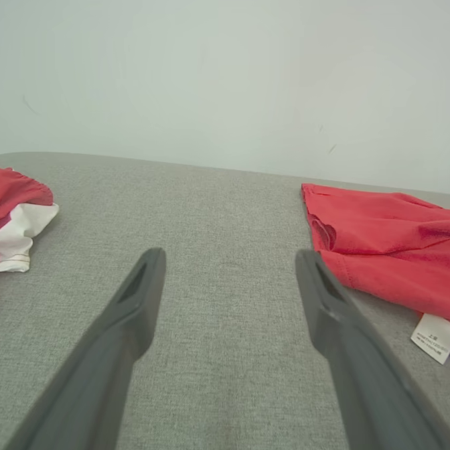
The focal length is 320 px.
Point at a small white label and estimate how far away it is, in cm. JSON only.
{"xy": [434, 334], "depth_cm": 22.8}
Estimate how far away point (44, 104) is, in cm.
59.5
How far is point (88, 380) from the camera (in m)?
0.06
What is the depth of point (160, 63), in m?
0.56
